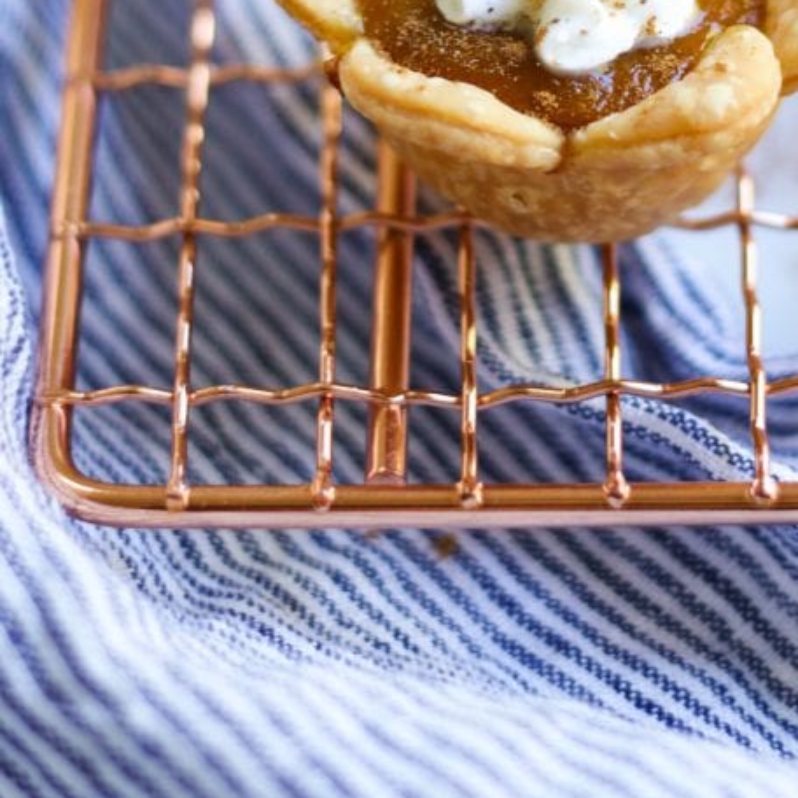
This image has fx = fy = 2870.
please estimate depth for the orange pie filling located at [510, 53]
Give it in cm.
29.0cm
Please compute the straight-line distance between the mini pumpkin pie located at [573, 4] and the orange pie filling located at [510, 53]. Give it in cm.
0.9cm
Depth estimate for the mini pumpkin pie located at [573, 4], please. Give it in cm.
28.6cm
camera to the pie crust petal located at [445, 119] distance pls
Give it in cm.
27.6cm
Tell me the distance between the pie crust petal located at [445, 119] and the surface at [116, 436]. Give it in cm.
5.7cm
